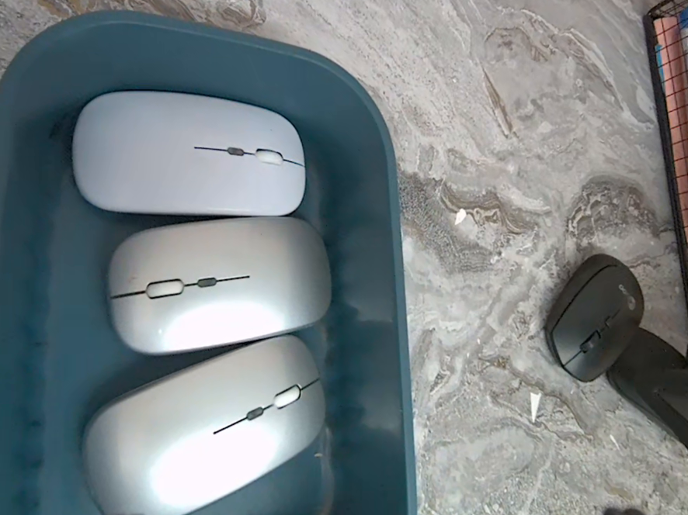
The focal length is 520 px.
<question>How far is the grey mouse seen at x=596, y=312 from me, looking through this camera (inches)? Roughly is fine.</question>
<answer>The depth is 14 inches.</answer>
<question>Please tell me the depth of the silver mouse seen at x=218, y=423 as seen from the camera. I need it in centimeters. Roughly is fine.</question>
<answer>Around 24 centimeters.</answer>
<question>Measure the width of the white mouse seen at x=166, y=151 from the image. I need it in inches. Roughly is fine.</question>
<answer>It's about 2 inches across.</answer>
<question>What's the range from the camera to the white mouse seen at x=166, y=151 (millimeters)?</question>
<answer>Its depth is about 248 millimeters.</answer>
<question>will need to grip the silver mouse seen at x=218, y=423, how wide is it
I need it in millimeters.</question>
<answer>My estimate is 57 millimeters.</answer>
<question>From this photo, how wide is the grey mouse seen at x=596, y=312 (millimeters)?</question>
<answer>I'd estimate 60 millimeters.</answer>
